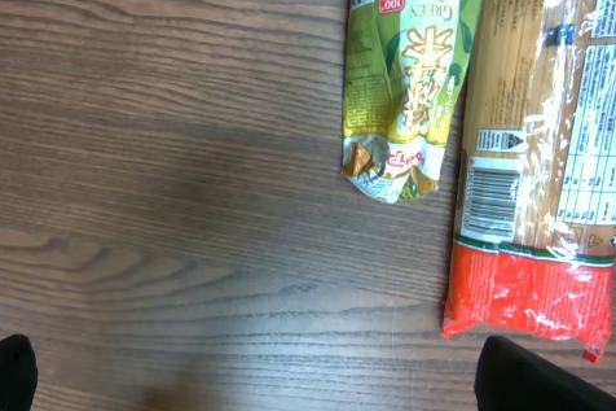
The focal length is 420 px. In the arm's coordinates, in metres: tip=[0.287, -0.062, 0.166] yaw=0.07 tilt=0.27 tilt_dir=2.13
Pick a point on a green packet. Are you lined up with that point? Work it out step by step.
Green packet: pixel (416, 13)
Spot straight below the gripper: (284, 205)
Error right in the image: about 0.059 m
Error up in the image: about 0.100 m
Image right, in the arm's axes = (cos(yaw), sin(yaw)) = (cos(0.07), sin(0.07)) = (0.998, 0.070)
Image up, in the arm's axes = (-sin(yaw), cos(yaw)) = (-0.070, 0.998)
Move = error right * image right + error up * image up = 0.059 * (0.998, 0.070) + 0.100 * (-0.070, 0.998) = (0.052, 0.104) m
Target = tip + move = (0.287, -0.062) + (0.052, 0.104) = (0.339, 0.042) m
Distance to move = sqrt(0.052^2 + 0.104^2) = 0.116 m
Lined up (within 0.02 m)? 0.116 >= 0.02, so no
